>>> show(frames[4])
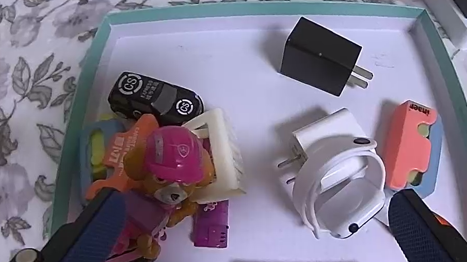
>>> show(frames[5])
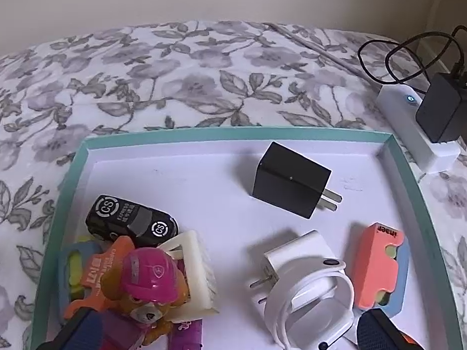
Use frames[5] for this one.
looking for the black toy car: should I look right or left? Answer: Left.
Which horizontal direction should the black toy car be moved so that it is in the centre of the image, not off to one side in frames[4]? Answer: Right.
